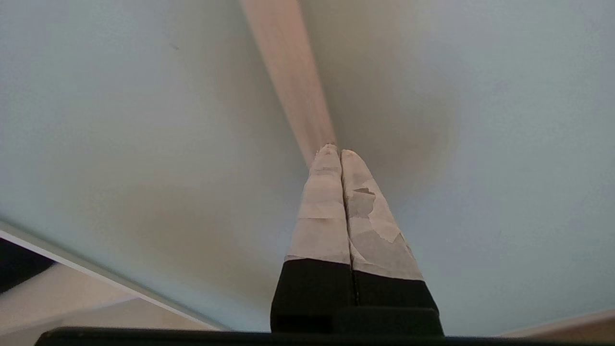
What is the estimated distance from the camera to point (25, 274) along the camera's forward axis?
49.0cm

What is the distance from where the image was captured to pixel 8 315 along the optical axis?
1.523ft

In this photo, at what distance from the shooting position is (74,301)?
454 mm
